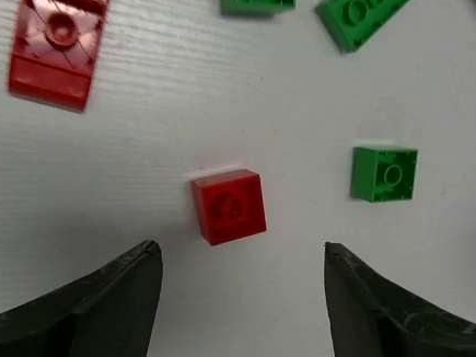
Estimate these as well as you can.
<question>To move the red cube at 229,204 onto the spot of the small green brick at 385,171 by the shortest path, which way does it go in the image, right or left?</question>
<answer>Right</answer>
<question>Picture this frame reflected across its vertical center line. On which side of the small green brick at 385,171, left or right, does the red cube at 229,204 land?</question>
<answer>Right</answer>
